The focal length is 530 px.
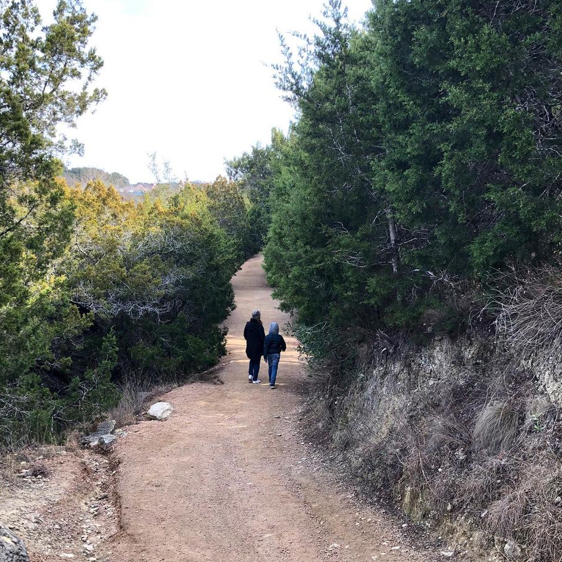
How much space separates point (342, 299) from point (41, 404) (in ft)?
19.2

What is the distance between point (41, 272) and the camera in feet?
28.0

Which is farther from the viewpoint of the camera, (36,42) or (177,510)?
(36,42)

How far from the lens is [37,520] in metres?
5.64

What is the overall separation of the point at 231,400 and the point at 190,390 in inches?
53.8

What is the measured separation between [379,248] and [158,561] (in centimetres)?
525

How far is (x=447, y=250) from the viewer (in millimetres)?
6828

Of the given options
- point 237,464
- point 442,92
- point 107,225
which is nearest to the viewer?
point 442,92

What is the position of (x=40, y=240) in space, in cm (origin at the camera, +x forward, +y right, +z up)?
(779, -359, 60)

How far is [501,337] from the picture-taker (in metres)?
6.15

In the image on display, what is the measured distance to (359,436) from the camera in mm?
7789

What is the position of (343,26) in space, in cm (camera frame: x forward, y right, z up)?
(838, 100, 407)

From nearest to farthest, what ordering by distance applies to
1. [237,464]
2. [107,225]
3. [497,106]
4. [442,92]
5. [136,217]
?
[497,106]
[442,92]
[237,464]
[107,225]
[136,217]

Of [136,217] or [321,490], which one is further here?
[136,217]

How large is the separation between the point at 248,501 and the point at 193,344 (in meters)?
9.20

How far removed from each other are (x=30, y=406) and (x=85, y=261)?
575cm

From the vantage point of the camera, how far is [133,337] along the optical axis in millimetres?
15537

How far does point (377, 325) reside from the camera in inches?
346

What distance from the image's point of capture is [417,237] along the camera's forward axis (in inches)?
311

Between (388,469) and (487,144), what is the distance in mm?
4052

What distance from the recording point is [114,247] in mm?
14385

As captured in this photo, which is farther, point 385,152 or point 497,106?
point 385,152

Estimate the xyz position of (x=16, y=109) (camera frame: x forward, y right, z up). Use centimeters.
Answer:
(721, -365, 238)
